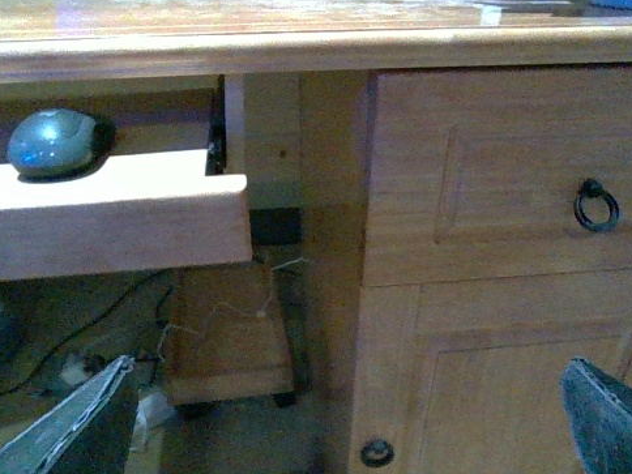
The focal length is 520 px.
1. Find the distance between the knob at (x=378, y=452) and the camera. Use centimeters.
61.4 cm.
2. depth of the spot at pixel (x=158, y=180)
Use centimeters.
Roughly 31.8 cm.
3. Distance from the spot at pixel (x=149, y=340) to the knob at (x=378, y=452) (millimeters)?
Looks like 809 mm.
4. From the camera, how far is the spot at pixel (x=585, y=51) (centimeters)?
About 39.6 cm.
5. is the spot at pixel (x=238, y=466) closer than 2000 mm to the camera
Yes.
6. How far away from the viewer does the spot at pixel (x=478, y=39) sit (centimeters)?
About 38.1 cm from the camera.
